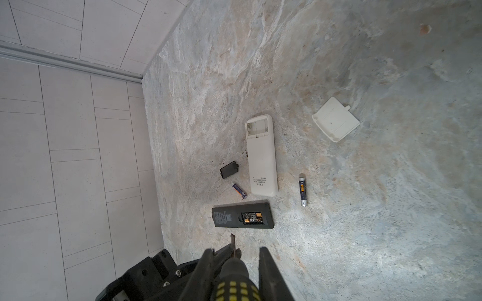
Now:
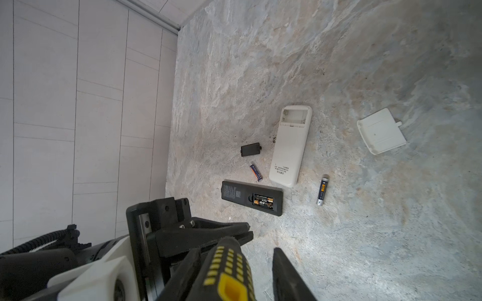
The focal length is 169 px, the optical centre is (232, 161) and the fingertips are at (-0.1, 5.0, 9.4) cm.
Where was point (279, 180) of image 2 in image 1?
[261, 192]
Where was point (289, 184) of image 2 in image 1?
[272, 193]
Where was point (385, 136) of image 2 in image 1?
[340, 122]
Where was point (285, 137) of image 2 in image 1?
[255, 148]
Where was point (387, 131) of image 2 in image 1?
[341, 117]
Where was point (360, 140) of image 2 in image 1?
[320, 132]
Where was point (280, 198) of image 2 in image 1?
[267, 209]
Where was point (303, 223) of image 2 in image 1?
[296, 229]
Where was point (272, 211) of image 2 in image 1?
[263, 226]
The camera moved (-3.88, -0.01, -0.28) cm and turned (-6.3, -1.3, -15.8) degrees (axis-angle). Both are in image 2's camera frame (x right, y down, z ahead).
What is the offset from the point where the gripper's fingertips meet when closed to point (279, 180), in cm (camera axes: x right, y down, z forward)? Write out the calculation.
Same point in image 1: (261, 192)
Lens distortion: small
Without the rotation = (261, 192) rotated by (6.3, 1.3, 15.8) degrees = (258, 181)
Parallax in x = 258 - 279 = -21 px
Pixels from centre = 258 - 232 = 26 px
Depth = (focal length * move right - pixels from centre * move ahead) / parallax = (169 * (-3.88) - 26 * (-0.28)) / (-21) = (-655.72 - (-7.28)) / (-21) = -648.44 / (-21) = 30.9 cm
Right of the camera: about 8.6 cm
Down from the camera: about 3.2 cm
Offset = (right, down, depth) - fingertips = (8.6, 3.2, 30.9) - (-0.1, 5.0, 9.4) = (8.7, -1.8, 21.5) cm
Would the fingertips close on that exact spot? no
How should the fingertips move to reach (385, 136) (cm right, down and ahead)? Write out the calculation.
Same point in image 1: (340, 122)
Lens distortion: small
Without the rotation = (340, 122) rotated by (6.3, 1.3, 15.8) degrees = (357, 134)
Parallax in x = 357 - 385 = -28 px
Pixels from centre = 357 - 232 = 125 px
Depth = (focal length * move right - pixels from centre * move ahead) / parallax = (169 * (-3.88) - 125 * (-0.28)) / (-28) = (-655.72 - (-35)) / (-28) = -620.72 / (-28) = 22.2 cm
Right of the camera = (x - centre x) * depth / focal length = (385 - 232) * 22.2 / 169 = 20.1 cm
Down from the camera = (y - centre y) * depth / focal length = (136 - 161) * 22.2 / 169 = -3.3 cm
Offset = (right, down, depth) - fingertips = (20.1, -3.3, 22.2) - (-0.1, 5.0, 9.4) = (20.2, -8.3, 12.8) cm
Would the fingertips close on that exact spot? no
